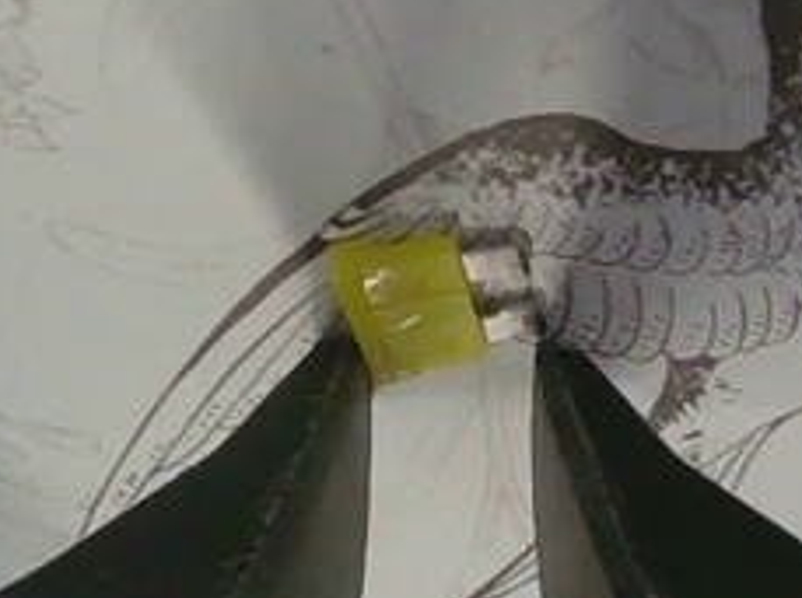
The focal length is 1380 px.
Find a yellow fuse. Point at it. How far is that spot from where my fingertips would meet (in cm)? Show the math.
Where the fingertips would meet: pixel (406, 373), depth ~ 15.0 cm
Yellow fuse: pixel (404, 292), depth ~ 13.8 cm
Ahead = object depth - fingertip depth = 13.8 - 15.0 = -1.2 cm
Right of the fingertips ~ 0.0 cm
Down from the fingertips ~ -0.9 cm
Straight-line distance = sqrt(ahead**2 + right**2 + down**2) = sqrt((-1.2)**2 + 0.0**2 + (-0.9)**2) = 1.5 cm
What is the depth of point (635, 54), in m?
0.117
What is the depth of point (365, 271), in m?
0.137
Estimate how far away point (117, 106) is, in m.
0.123
